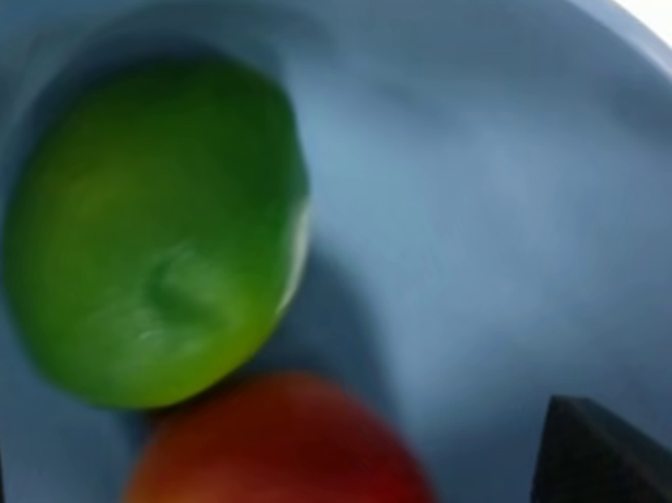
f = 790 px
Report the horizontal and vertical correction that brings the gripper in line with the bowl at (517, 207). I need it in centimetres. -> 6.1 centimetres to the right, 1.2 centimetres up
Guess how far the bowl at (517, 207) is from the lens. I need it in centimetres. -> approx. 18.8 centimetres
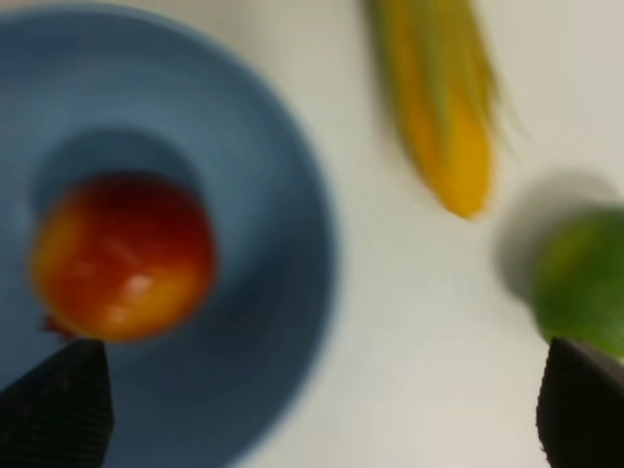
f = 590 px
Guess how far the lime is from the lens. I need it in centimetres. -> approx. 27.5 centimetres
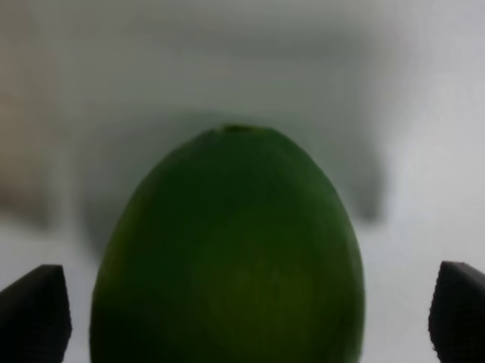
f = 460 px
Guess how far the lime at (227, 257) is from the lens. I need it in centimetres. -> approx. 9.7 centimetres
